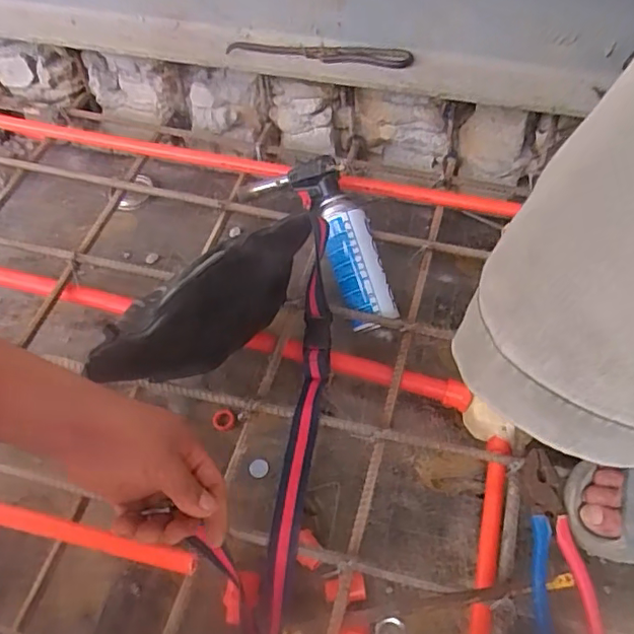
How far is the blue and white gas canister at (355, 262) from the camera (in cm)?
77.6
